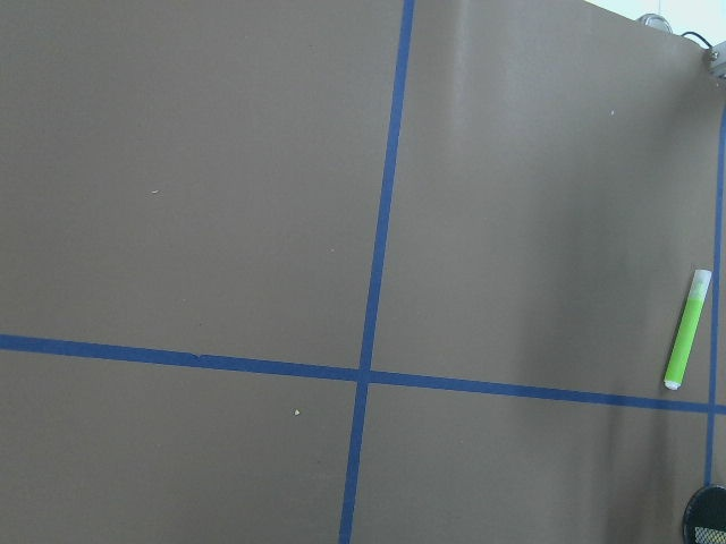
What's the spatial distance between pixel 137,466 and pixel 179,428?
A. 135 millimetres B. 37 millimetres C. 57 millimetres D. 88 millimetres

B

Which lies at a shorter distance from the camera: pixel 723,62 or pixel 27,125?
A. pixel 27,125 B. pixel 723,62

A

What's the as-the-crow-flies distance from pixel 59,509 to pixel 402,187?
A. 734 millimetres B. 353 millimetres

B

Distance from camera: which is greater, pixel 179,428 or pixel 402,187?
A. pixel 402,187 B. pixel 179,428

A

